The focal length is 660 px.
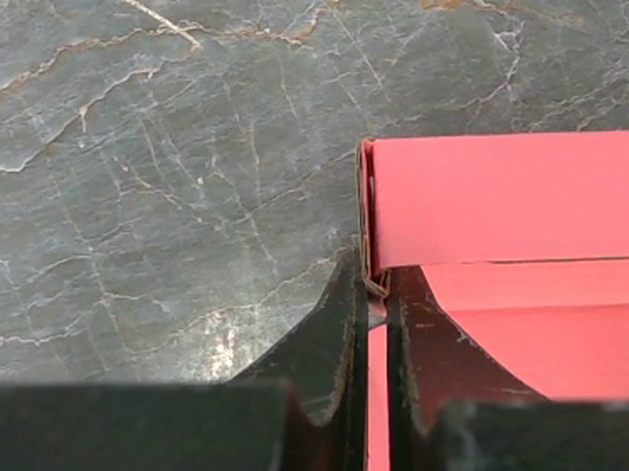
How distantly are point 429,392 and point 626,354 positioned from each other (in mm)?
125

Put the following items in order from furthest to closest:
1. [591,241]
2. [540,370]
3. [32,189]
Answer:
[32,189]
[540,370]
[591,241]

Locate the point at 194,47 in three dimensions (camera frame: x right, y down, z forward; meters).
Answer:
(-0.036, -0.056, 0.199)

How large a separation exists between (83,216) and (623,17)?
17.1cm

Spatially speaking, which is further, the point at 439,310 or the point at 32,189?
the point at 32,189

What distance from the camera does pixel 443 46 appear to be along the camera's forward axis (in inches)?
7.58

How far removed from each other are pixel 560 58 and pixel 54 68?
15.2 centimetres

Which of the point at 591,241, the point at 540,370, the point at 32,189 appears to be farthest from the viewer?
the point at 32,189

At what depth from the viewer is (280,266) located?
0.191m

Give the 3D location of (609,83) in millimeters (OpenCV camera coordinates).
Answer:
(89, -46, 187)

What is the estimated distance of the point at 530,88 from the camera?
18.9 centimetres

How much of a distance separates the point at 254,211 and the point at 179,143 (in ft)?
0.099

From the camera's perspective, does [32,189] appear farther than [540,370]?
Yes

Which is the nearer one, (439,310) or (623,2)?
(439,310)

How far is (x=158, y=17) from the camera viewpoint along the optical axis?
0.201 m

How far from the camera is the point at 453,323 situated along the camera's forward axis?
103mm

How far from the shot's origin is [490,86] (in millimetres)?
190

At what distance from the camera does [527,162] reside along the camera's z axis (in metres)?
0.108

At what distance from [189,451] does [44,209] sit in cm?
18.1

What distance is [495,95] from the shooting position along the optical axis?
0.190m

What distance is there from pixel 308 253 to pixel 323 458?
0.144 meters

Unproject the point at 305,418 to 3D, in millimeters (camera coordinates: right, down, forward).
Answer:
(0, 11, 42)

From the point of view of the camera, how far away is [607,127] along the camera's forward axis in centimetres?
18.6
